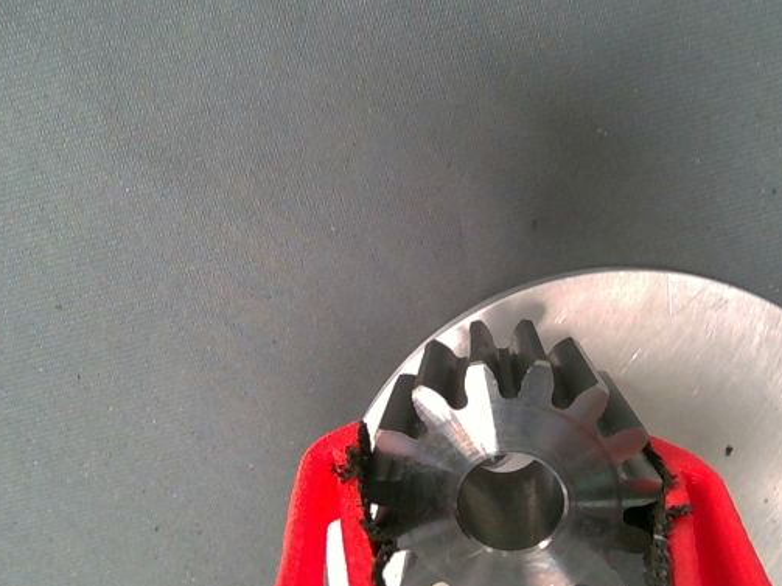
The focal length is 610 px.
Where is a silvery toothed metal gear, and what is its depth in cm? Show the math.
Position in the image: (470, 426)
Endpoints: (375, 442), (636, 506)
Size in pixels = √((636 - 375)² + (506 - 442)²) = 269 px
True size ≈ 3.8 cm
Depth = focal length × true size / size in pixels = 610 × 3.8 / 269 = 8.6 cm
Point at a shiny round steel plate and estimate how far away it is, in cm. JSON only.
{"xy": [726, 376], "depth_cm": 13.2}
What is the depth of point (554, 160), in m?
0.129
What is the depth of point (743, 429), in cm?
13.5
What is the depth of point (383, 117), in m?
0.127
